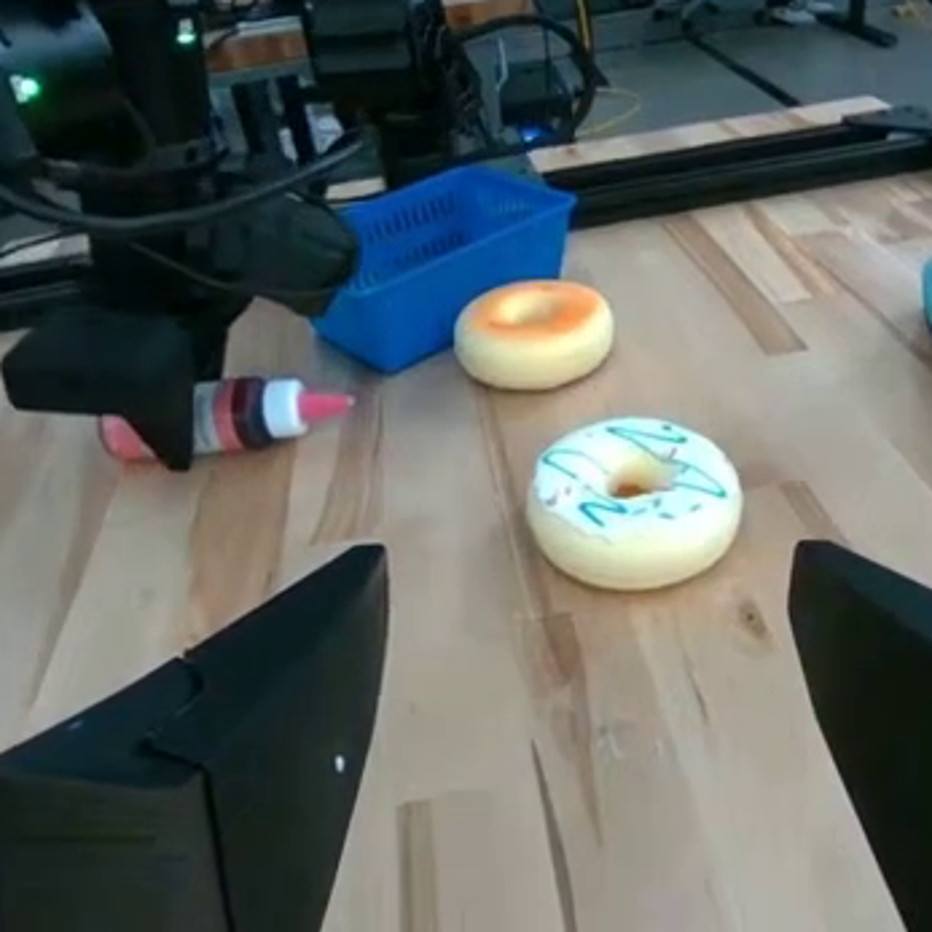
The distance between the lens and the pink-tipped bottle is 42.1 cm.
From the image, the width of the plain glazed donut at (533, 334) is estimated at 8.1 cm.
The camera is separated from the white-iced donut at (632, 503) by 31.8 cm.
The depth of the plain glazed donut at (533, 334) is 43.3 cm.
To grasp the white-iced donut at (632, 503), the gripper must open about 7.9 cm.
